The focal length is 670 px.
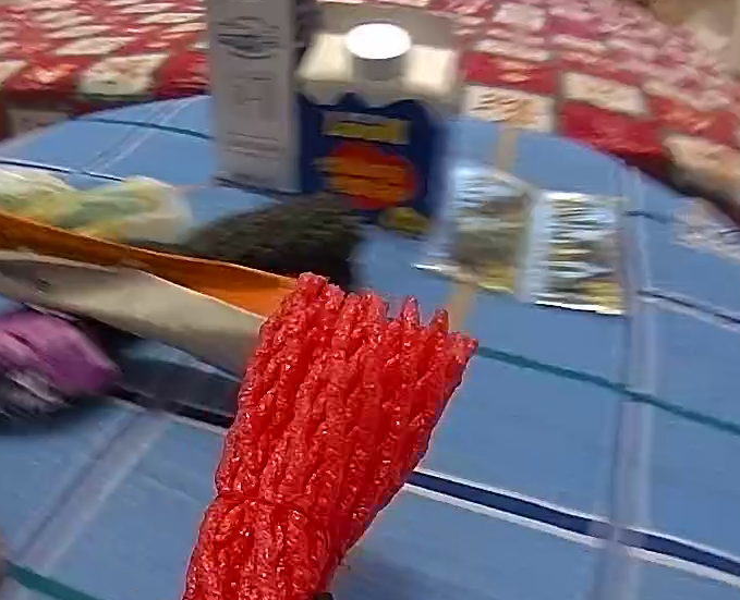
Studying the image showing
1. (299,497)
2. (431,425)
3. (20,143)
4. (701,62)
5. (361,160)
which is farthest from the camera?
(701,62)

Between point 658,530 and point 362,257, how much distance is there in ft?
0.591

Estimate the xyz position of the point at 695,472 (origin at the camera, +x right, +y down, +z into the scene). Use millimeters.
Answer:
(120, 54, 217)

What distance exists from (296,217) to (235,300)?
0.222ft

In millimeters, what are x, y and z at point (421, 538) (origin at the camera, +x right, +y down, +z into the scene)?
(16, 68, 187)

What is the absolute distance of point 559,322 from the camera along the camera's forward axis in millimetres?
287

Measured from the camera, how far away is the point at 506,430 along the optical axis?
22.9cm

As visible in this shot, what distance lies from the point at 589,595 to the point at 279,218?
0.185m

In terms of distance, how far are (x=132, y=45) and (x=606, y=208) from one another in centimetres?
59.4

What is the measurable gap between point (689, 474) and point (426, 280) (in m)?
0.142

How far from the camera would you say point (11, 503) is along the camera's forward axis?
181 mm

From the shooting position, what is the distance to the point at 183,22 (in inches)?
34.05

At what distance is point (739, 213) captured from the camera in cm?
53.7

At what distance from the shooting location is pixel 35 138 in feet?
1.384

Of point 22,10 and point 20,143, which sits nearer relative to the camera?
point 20,143

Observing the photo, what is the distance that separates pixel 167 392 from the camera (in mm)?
230

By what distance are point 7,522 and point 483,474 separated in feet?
0.499

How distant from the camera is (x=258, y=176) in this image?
37.9cm

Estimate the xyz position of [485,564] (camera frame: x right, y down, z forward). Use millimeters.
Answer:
(35, 73, 181)

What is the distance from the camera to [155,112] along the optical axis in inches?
18.10

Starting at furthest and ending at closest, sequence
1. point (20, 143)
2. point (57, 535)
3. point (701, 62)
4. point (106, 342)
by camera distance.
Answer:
point (701, 62), point (20, 143), point (106, 342), point (57, 535)

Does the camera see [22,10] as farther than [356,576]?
Yes
